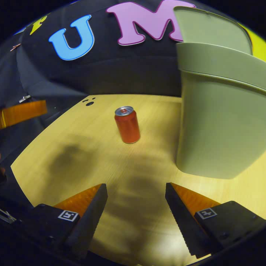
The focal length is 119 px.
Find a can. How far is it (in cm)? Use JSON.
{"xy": [127, 124], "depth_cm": 31.8}
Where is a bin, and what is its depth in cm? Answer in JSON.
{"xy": [226, 122], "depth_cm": 11.8}
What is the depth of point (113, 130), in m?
0.435
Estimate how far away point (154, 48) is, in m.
0.332
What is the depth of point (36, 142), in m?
0.472
